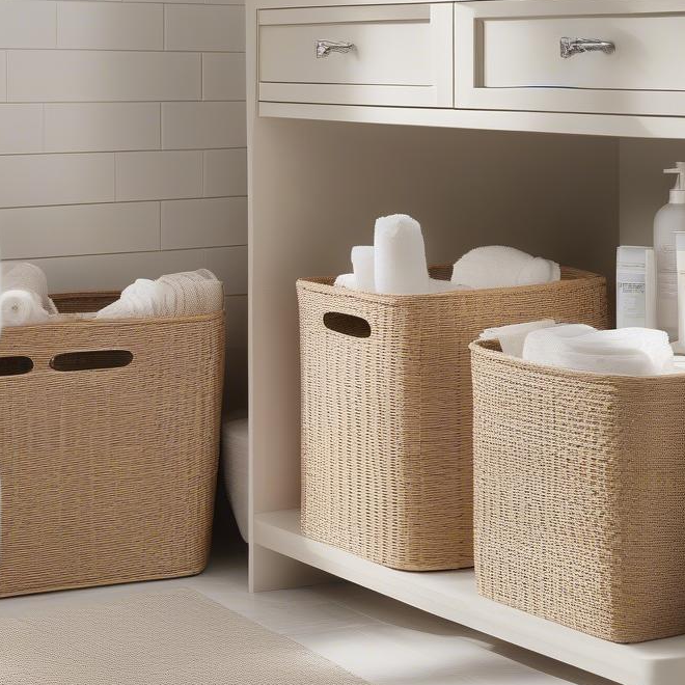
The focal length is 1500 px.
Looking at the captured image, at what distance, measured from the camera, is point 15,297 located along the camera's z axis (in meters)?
2.23

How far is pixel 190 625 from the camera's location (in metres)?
2.13

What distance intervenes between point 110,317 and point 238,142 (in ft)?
1.79

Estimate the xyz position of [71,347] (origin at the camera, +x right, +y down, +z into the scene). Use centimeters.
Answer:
(-41, 1, 227)

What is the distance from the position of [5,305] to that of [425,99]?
29.0 inches

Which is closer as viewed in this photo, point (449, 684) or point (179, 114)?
point (449, 684)

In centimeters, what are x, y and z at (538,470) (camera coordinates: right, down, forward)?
(23, 15, 174)

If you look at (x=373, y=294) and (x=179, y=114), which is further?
(x=179, y=114)

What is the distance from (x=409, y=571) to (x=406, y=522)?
7 centimetres

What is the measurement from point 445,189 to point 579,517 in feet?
2.72

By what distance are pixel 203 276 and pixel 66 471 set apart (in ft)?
1.25

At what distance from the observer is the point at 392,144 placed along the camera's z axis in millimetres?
2337

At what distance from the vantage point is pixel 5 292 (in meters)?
2.26

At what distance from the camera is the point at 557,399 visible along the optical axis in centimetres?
169

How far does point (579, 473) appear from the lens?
5.50ft

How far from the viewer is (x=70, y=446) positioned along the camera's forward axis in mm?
2287

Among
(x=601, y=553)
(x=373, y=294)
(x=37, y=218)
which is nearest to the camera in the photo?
(x=601, y=553)

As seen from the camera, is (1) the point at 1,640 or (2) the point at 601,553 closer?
(2) the point at 601,553

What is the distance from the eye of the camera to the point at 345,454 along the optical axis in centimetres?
210

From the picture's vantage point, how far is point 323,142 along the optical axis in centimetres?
228

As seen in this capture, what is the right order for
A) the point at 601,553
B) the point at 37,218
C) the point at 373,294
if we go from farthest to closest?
the point at 37,218
the point at 373,294
the point at 601,553

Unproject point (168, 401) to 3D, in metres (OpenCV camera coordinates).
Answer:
(-0.27, 0.09, 2.35)

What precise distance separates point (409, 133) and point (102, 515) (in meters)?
0.76
